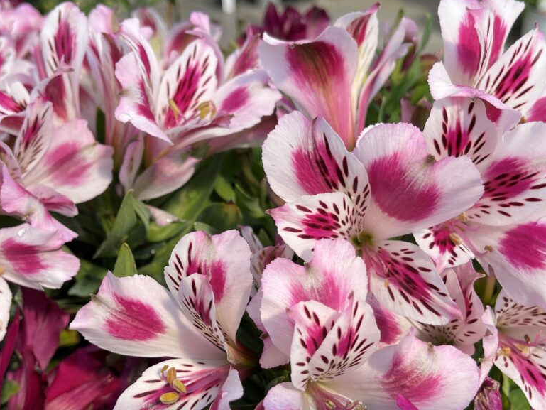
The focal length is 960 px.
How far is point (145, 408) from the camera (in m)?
0.27
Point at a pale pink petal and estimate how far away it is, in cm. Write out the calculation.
Pixel: (141, 322)
Opposite edges: (87, 303), (225, 354)
Span in the image = sqrt((225 - 87)^2 + (354 - 303)^2) = 147 px
Real span: about 4.2 cm
Depth = focal length * real span / span in the image = 960 * 4.2 / 147 = 27.4 cm
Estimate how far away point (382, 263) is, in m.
0.27
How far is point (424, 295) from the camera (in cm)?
26.4
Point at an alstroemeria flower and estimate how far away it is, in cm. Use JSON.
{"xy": [339, 381], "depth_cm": 26.6}
